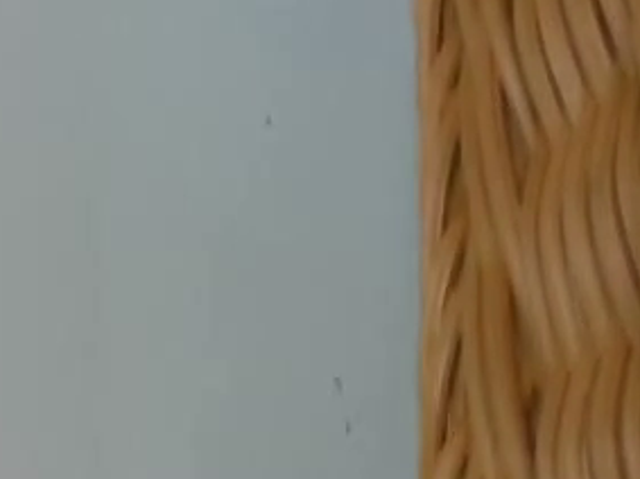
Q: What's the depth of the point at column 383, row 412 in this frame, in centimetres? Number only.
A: 34.0
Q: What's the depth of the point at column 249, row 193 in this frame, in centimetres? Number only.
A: 33.4
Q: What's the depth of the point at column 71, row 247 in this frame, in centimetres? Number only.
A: 29.8
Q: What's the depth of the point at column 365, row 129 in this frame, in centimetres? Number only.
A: 36.4
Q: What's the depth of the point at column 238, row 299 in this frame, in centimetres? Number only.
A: 32.3
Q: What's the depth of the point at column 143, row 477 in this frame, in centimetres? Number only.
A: 29.2
